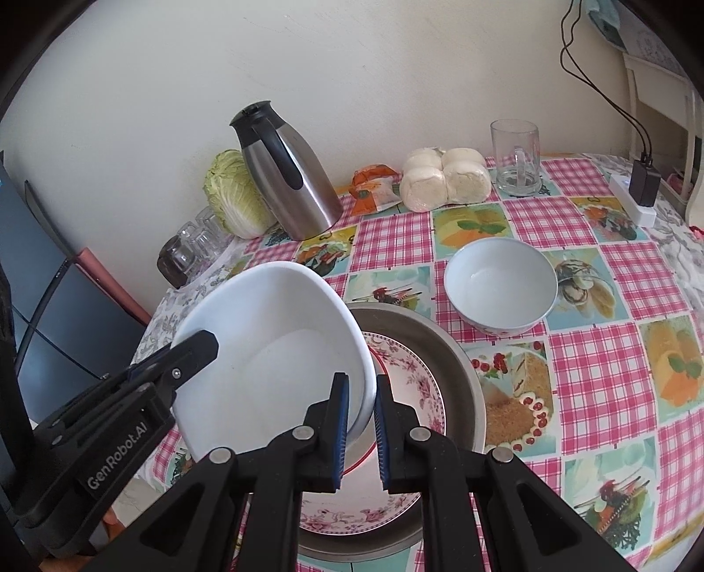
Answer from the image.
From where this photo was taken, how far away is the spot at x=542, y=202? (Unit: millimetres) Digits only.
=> 332
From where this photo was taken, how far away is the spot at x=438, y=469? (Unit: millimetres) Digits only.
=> 60
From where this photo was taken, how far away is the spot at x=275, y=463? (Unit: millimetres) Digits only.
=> 62
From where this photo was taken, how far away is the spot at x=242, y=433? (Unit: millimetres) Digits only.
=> 140
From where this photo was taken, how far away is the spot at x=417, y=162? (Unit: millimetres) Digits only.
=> 389
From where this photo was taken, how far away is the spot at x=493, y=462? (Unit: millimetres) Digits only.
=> 61
